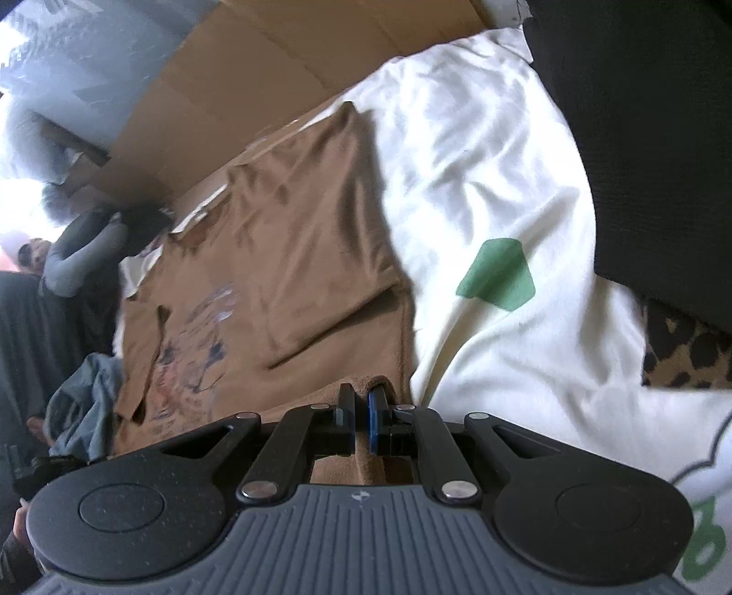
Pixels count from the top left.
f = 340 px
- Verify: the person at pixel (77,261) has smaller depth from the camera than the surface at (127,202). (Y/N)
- Y
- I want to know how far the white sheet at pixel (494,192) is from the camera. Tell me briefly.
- It's 19.4 centimetres away.
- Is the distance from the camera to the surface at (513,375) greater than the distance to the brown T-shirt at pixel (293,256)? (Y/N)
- N
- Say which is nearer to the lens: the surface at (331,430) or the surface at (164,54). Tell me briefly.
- It's the surface at (331,430).
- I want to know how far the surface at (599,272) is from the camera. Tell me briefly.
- Its depth is about 13.0 centimetres.
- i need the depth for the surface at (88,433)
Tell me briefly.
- Close to 45.8 centimetres.
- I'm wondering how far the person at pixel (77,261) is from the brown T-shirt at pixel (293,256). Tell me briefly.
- Roughly 62.7 centimetres.
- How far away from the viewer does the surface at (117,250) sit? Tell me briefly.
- The surface at (117,250) sits about 61.1 centimetres away.
